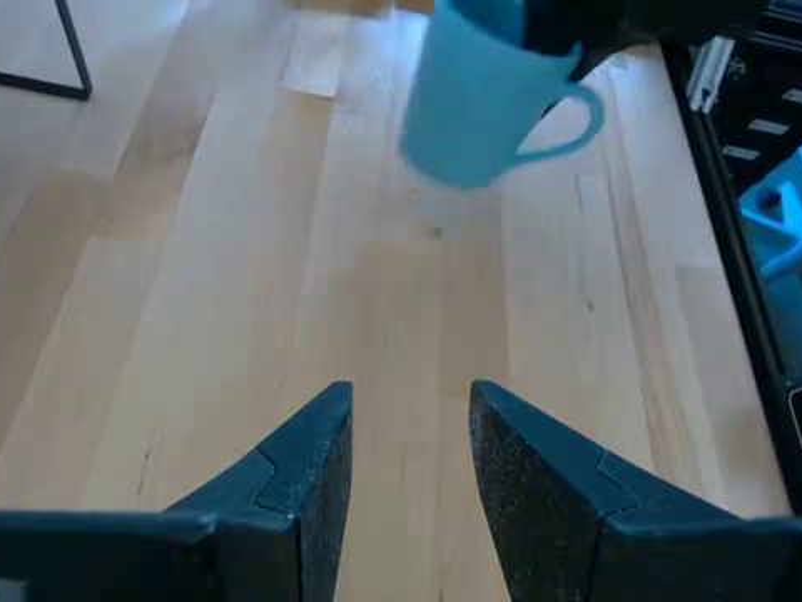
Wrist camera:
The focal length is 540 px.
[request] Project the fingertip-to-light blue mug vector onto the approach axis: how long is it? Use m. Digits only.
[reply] 0.215
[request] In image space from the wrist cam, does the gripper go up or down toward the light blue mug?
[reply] up
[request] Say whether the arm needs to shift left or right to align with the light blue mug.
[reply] right
